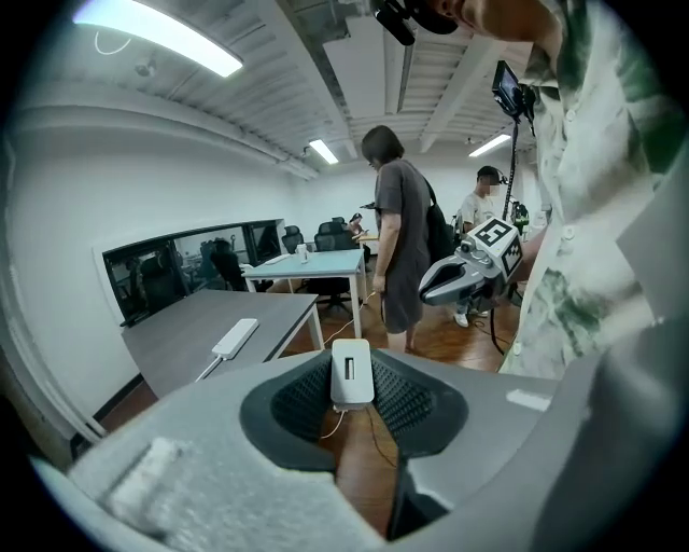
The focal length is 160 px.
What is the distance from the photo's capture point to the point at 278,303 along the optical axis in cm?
82.1

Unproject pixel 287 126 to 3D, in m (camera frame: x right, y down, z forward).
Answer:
(-0.955, -2.472, 2.077)

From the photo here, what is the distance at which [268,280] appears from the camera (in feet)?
6.42

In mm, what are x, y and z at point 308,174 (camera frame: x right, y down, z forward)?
(-864, -2364, 3428)

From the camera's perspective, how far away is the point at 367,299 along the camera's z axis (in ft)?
7.39

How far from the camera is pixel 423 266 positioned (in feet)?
2.30

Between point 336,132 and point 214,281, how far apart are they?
3.44 m

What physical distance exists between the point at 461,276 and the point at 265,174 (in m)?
3.81

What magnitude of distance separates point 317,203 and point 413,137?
283.8cm

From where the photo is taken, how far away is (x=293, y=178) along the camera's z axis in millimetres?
3884

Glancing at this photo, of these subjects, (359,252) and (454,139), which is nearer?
(359,252)

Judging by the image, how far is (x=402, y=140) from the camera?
3.06 metres

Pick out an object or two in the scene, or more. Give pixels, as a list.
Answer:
- white charger block (351, 372)

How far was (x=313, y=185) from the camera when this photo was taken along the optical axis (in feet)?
12.73

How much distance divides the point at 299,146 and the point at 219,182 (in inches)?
76.47

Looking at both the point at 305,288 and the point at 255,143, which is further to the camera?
the point at 305,288

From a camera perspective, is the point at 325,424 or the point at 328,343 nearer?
the point at 325,424

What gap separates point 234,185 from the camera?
2142mm
